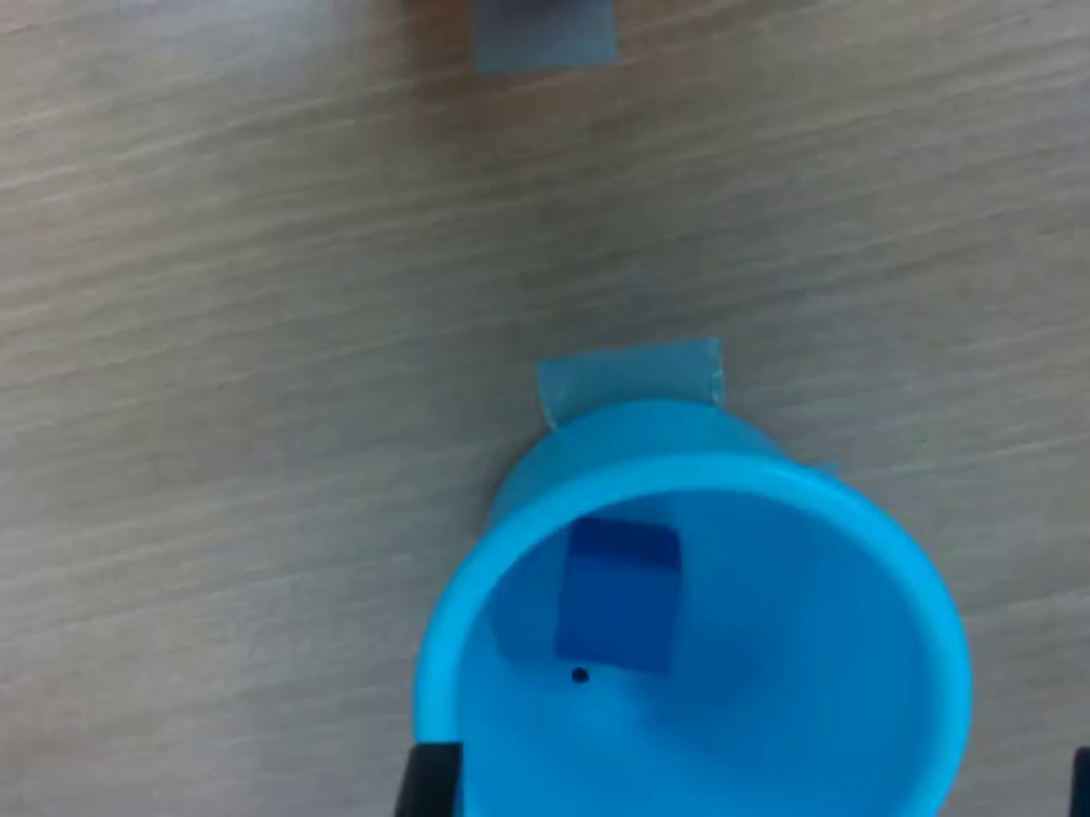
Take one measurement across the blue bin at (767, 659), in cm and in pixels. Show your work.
Physical size ≈ 9.0 cm
Edge pixels: (436, 608), (954, 608)
Apparent size = 954 - 436 = 518 px
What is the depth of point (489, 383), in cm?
24.9
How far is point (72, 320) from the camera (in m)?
0.245
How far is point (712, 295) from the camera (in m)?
0.243
